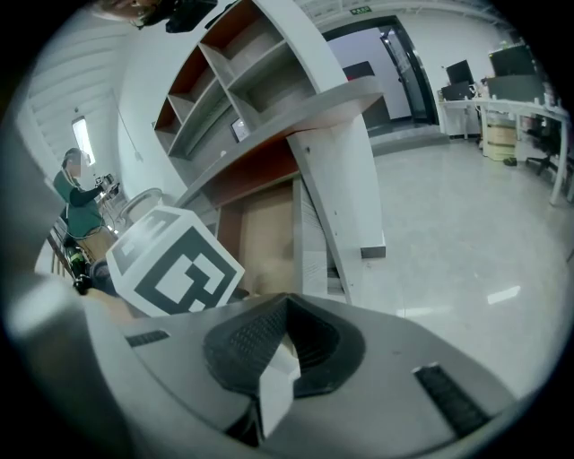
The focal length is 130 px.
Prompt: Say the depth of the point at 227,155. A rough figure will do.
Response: Looks like 5 in.

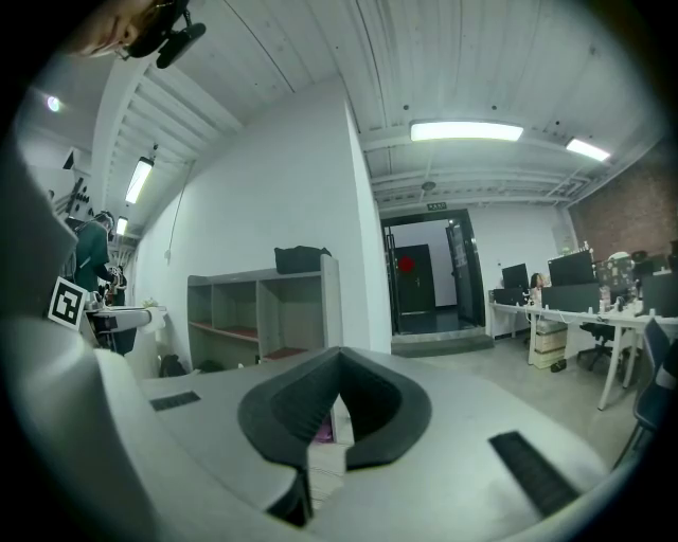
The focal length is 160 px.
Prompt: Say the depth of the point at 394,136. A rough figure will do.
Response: Looks like 52 in.

